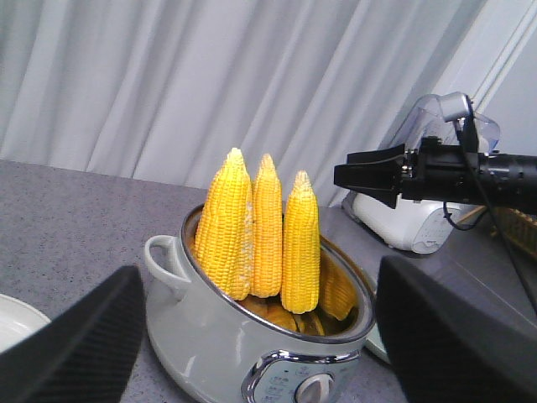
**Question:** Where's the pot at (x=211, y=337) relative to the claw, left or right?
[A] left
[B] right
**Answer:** [A] left

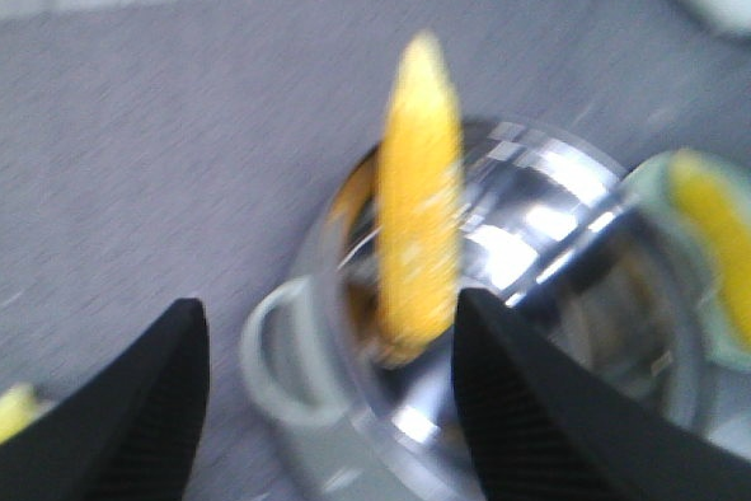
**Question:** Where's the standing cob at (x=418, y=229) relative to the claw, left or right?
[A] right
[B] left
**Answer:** [A] right

